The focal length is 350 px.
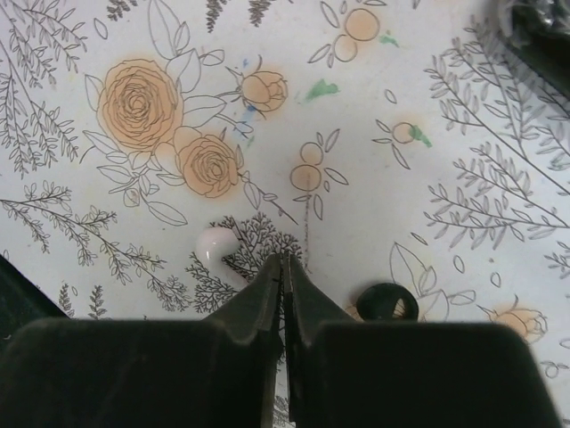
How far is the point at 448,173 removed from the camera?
5.29 inches

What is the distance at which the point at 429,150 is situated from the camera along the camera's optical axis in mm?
134

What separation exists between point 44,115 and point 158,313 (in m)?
0.108

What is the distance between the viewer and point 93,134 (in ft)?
0.525

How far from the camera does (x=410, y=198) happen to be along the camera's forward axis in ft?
0.456

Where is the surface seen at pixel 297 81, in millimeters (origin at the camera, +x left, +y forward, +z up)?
(-5, 138, 54)

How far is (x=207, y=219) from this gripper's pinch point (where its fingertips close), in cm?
3.9

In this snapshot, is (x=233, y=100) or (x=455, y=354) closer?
(x=455, y=354)

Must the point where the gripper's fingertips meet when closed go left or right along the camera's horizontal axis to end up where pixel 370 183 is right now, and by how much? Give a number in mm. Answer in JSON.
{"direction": "right", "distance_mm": 36}

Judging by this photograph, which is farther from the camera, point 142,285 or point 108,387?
point 142,285

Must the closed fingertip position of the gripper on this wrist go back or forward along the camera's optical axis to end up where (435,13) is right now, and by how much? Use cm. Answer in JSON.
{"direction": "back", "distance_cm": 2.5}

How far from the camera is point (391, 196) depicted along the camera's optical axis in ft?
0.460

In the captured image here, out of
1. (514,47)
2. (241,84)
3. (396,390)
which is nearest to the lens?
(396,390)

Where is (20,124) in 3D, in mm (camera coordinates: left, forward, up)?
(128, 166, 45)

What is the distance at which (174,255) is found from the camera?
16.4 centimetres

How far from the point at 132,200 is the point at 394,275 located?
123mm

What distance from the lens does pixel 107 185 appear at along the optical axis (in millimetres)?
164

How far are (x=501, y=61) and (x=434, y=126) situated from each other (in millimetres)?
31

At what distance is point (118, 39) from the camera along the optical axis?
14.9 cm

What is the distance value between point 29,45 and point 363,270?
0.180m

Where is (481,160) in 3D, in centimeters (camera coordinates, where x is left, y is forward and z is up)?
(-7.4, 13.1, 2.2)

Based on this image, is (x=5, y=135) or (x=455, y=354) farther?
(x=5, y=135)

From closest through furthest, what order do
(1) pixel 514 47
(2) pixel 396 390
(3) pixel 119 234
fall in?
(2) pixel 396 390 → (1) pixel 514 47 → (3) pixel 119 234

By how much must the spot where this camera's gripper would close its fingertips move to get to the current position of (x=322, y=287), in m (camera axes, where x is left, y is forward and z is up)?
(-0.018, 0.004, -0.011)

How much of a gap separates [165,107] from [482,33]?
0.126 meters

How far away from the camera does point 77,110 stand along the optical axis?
15.9 cm

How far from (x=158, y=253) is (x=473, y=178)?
0.140 m
